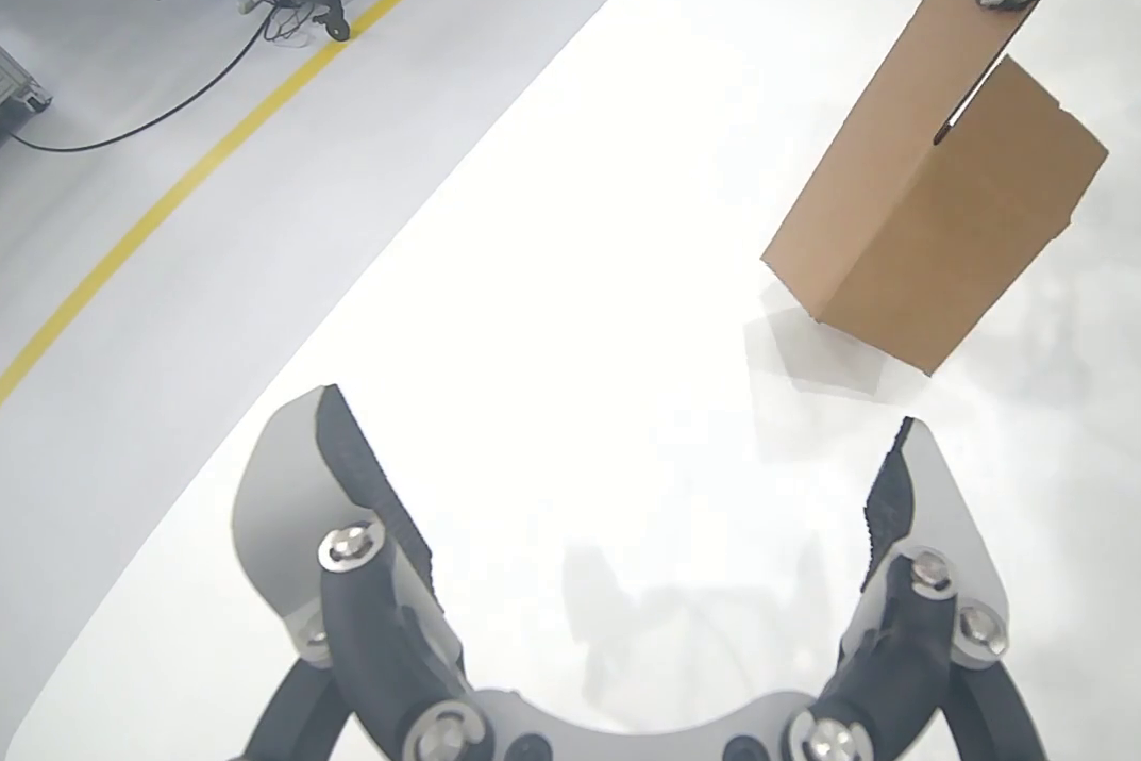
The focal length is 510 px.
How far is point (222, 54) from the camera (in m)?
1.777
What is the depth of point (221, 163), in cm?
148.1
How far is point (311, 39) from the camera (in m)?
1.727
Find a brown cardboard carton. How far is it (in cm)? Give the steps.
Position in the image: (922, 211)
Edges: (855, 105), (1058, 233)
Apparent span = sqrt((1058 - 855)**2 + (233 - 105)**2) = 240 px
Actual span ~ 10.4 cm
Depth = focal length * actual span / apparent span = 510 * 10.4 / 240 = 22.1 cm
